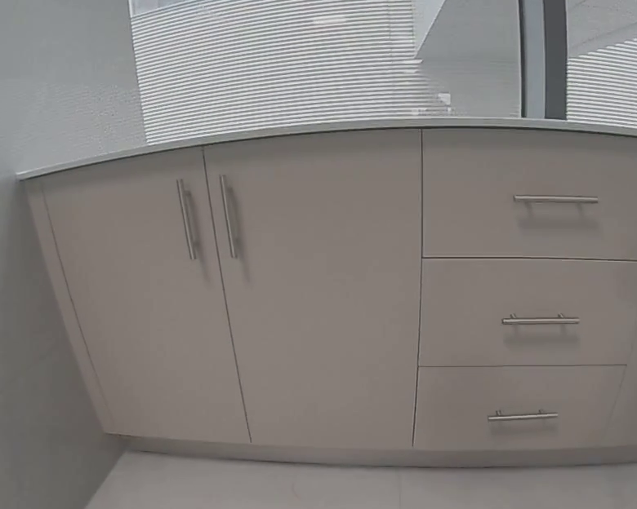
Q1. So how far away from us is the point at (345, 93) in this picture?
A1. 118.0 cm

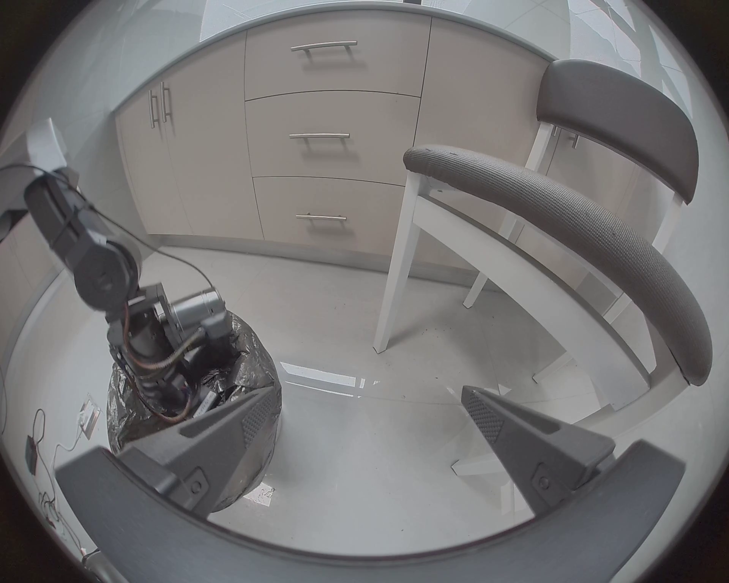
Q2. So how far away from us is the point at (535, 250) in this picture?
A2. 51.5 cm

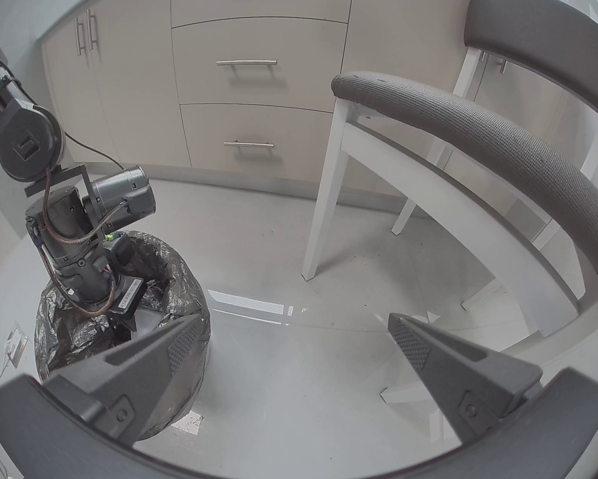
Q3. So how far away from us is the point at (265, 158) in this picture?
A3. 56.8 cm

